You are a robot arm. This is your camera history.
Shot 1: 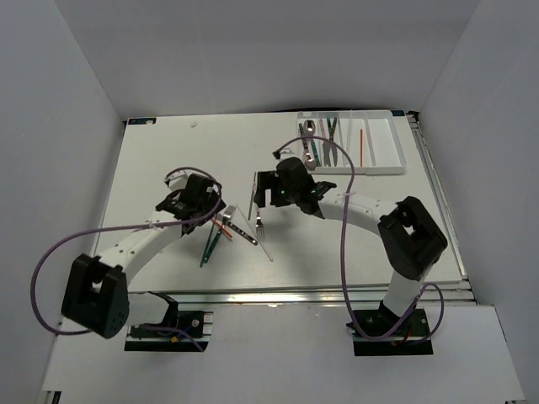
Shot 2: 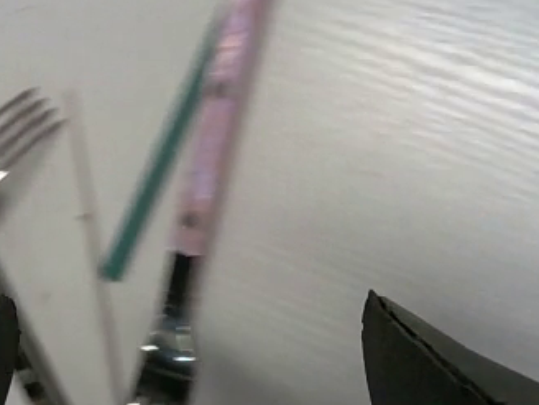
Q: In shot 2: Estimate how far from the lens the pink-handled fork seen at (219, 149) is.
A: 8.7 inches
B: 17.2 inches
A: A
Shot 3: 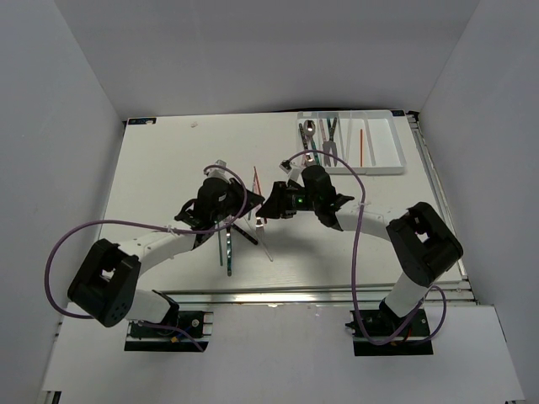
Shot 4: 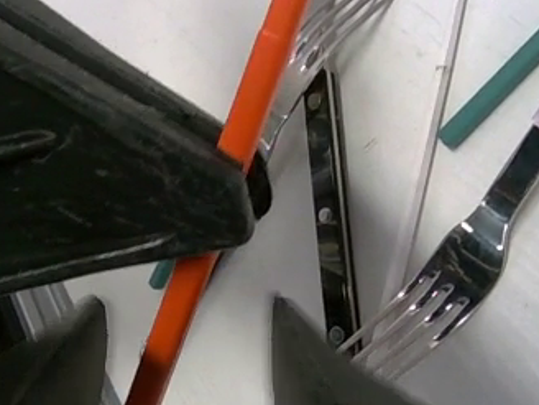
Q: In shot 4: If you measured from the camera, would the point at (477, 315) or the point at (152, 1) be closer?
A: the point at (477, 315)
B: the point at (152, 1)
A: A
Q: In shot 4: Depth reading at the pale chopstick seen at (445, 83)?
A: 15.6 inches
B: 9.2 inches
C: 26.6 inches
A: B
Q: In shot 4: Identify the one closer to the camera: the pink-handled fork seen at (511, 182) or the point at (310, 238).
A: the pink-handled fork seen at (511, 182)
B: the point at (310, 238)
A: A
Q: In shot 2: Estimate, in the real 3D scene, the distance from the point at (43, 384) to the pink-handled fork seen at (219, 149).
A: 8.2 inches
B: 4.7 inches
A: B
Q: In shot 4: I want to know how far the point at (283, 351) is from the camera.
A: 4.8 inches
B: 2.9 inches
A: A
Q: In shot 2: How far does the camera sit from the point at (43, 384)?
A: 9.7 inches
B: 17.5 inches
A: A
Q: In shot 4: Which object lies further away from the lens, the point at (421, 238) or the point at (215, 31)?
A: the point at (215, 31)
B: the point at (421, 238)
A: A
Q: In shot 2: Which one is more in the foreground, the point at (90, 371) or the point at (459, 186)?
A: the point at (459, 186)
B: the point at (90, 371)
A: A
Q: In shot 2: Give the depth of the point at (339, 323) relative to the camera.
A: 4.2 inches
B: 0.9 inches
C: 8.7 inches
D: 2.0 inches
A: C
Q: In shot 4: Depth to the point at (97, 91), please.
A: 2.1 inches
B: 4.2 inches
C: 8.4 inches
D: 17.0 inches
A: B
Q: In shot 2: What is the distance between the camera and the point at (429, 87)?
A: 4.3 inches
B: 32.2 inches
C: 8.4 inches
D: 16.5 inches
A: C
